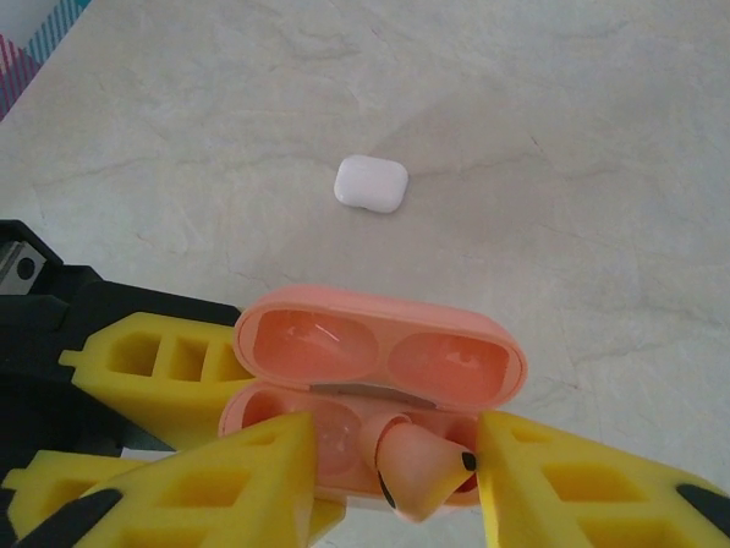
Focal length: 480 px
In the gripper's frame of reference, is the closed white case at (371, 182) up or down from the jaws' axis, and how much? Shift 4.9 cm down.
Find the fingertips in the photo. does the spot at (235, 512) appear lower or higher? In the photo, the spot at (235, 512) appears lower than the fingertips.
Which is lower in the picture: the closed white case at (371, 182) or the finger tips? The finger tips are lower in the picture.
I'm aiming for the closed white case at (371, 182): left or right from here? Left.
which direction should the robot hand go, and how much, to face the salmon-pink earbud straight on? Go 0.5 cm right and 0.0 cm down.
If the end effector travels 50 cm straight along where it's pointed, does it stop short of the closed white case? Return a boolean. False
